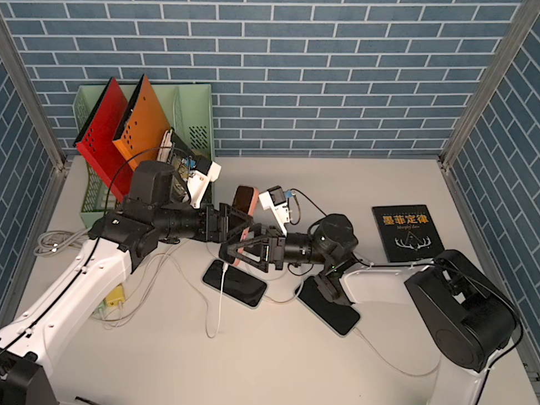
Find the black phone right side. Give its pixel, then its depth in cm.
(342, 317), 90.8 cm
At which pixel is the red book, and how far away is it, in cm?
(109, 121), 87.8 cm
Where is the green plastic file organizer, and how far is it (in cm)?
(189, 112), 107.5 cm
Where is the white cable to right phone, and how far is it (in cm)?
(355, 328), 89.8 cm
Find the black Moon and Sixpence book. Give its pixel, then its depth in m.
(182, 156), 0.999 m
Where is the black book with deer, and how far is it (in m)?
(406, 231), 1.055 m
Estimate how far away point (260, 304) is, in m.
0.935
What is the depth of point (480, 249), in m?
1.095
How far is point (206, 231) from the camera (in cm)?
67.6
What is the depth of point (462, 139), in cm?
120.6
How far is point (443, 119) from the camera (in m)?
1.171
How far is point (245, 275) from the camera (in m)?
0.981
